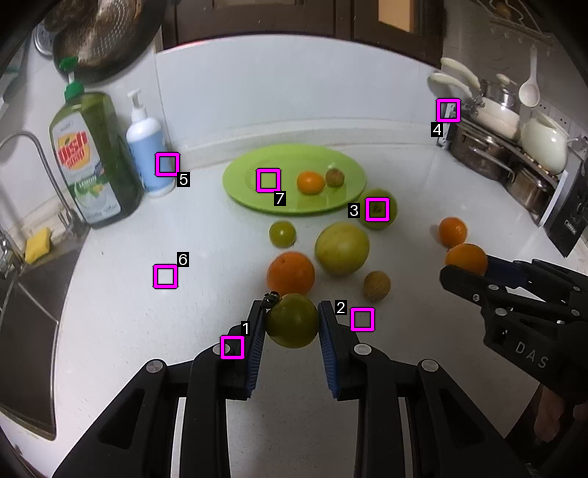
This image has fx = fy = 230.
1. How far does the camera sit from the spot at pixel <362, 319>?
Approx. 0.184 m
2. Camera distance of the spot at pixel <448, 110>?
Approx. 0.430 m
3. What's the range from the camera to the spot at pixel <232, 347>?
Approx. 0.077 m
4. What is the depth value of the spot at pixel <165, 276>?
Approx. 0.216 m
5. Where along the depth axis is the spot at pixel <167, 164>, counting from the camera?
Approx. 0.306 m
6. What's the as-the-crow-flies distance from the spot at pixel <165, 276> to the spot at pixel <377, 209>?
Approx. 0.245 m
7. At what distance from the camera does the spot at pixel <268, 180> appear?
Approx. 0.335 m
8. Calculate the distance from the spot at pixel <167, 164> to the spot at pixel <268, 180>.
Approx. 0.171 m
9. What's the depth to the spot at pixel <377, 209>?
Approx. 0.238 m
